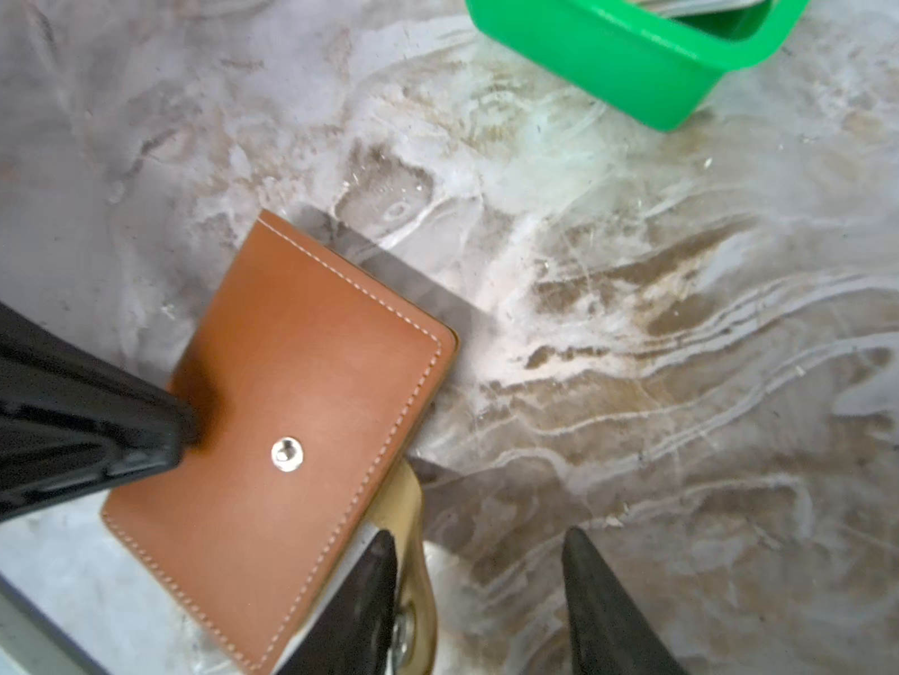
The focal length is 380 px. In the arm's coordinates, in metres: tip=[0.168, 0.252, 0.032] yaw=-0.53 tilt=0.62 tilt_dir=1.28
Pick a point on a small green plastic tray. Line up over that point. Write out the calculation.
Small green plastic tray: at (647, 62)
Where the gripper would land: (493, 524)
Error right in the image: about 0.042 m
Error up in the image: about 0.110 m
Image right, in the arm's axes = (cos(yaw), sin(yaw)) = (cos(-0.53), sin(-0.53)) = (0.863, -0.506)
Image up, in the arm's axes = (-sin(yaw), cos(yaw)) = (0.506, 0.863)
Move = error right * image right + error up * image up = 0.042 * (0.863, -0.506) + 0.110 * (0.506, 0.863) = (0.092, 0.074) m
New position = tip + move = (0.168, 0.252) + (0.092, 0.074) = (0.260, 0.326) m
Length of the move = sqrt(0.092^2 + 0.074^2) = 0.118 m
Lined up before the move (within 0.02 m)? 0.118 >= 0.02, so no
